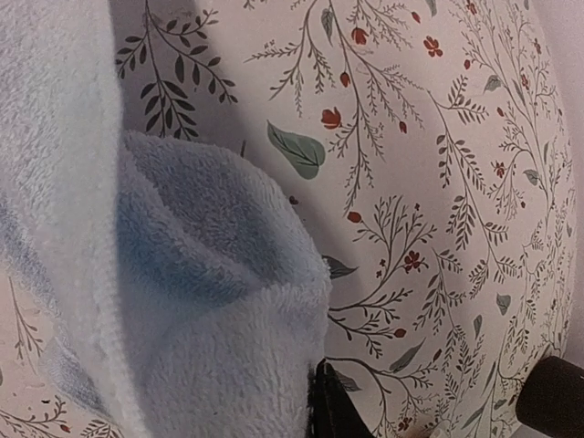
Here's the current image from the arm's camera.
To point the jaws dead-on at the white floral-patterned table sheet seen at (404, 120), how much should they move horizontally and vertically in the gripper frame? In inches, please. right by 2.5 in and up by 2.6 in
What is the projected distance from the fingertips to the white floral-patterned table sheet along the approach direction? In inches, please. 4.4 in
